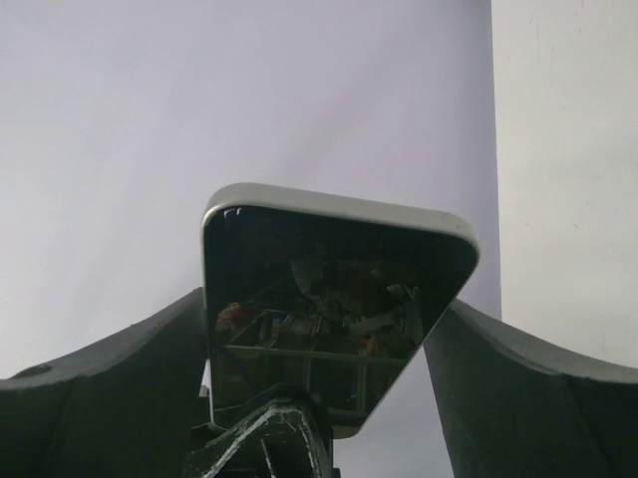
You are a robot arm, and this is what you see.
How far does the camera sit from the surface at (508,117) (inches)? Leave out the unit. 22.3
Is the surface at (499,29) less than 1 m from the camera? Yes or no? yes
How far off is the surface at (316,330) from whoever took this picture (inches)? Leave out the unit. 5.2
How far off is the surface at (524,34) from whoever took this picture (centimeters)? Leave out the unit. 51.8
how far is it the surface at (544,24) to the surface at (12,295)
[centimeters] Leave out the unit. 87.4
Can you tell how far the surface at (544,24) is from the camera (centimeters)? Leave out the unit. 47.6
